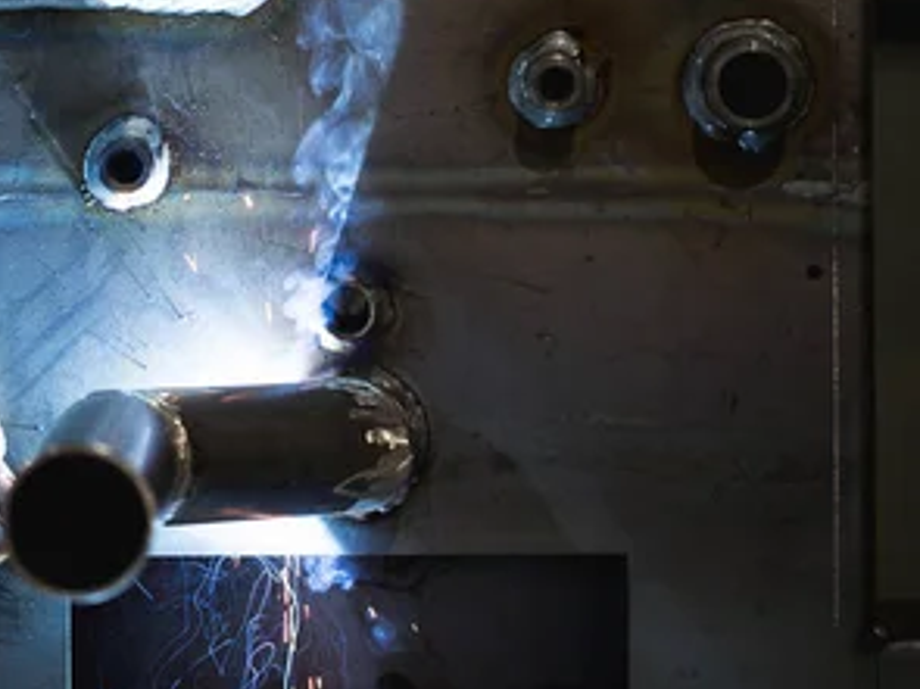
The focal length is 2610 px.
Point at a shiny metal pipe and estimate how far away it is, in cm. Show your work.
Pixel: (207, 472)
Edge pixels: (10, 519), (422, 419)
Size in the image = sqrt((422 - 10)**2 + (519 - 419)**2) = 424 px
Real size ~ 17.3 cm
Depth = focal length * real size / size in the image = 2610 * 17.3 / 424 = 106.5 cm
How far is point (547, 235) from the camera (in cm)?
123.3
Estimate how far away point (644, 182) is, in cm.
123.3
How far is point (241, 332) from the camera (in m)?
1.234
